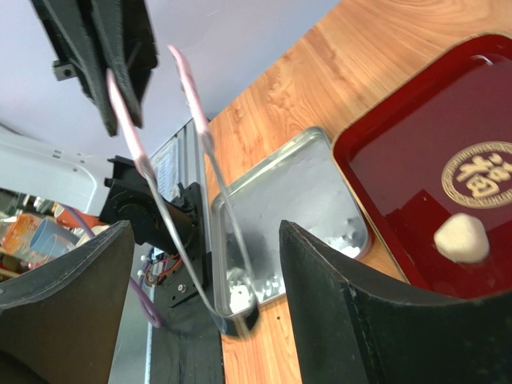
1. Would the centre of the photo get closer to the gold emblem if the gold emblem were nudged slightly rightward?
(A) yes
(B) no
B
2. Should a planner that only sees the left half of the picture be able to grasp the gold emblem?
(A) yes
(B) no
B
